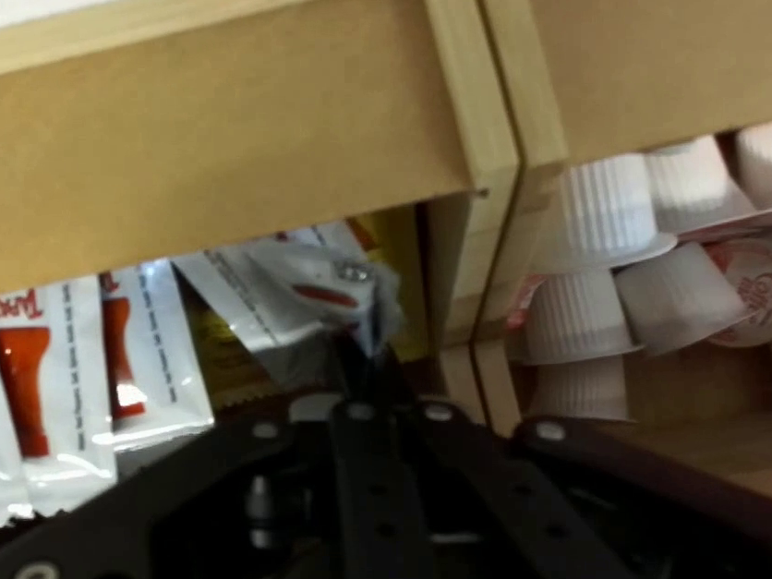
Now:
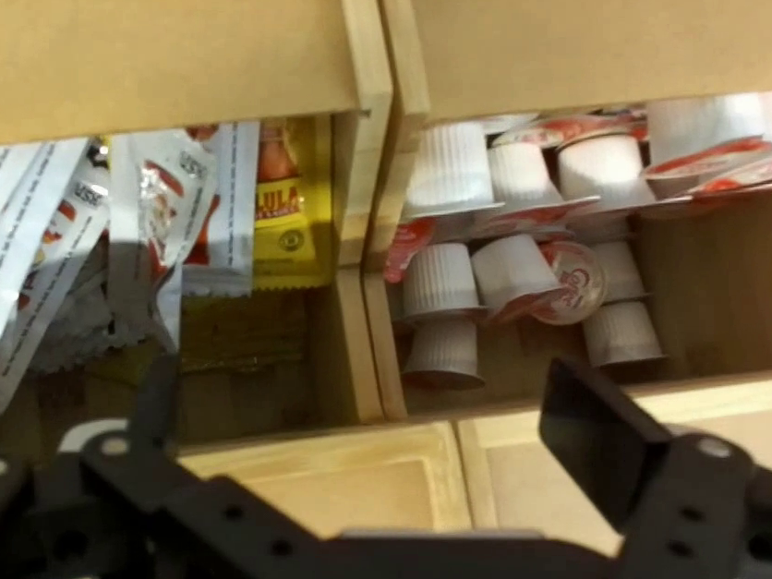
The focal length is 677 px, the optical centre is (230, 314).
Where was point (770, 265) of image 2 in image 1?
out of view
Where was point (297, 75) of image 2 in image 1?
[385, 149]
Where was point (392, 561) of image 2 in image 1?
on the gripper
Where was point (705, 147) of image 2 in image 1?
out of view
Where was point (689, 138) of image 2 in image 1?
out of view
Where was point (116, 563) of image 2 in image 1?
on the gripper
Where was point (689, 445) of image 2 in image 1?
on the gripper
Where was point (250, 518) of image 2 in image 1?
on the gripper
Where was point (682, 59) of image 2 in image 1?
out of view
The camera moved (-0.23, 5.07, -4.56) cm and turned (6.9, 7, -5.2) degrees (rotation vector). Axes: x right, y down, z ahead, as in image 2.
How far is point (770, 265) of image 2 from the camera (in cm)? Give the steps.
Same point in image 1: out of view, so can't triangulate
Estimated depth ≈ 25.2 cm
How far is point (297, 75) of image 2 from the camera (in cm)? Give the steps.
Same point in image 1: (385, 149)
Lens distortion: small
Corrected for the turn = (385, 149) rotated by (-6.9, -7, 5.2) degrees = (308, 246)
Disparity in y = 246 - 75 = 171 px
Pixels from centre = 246 - 314 = -68 px
Depth = (focal length × move down - pixels from centre × move ahead) / disparity = (677 × 5.07 - (-68) × (-4.56)) / 171 = (3432.39 - 310.08) / 171 = 3122.31 / 171 = 18.3 cm
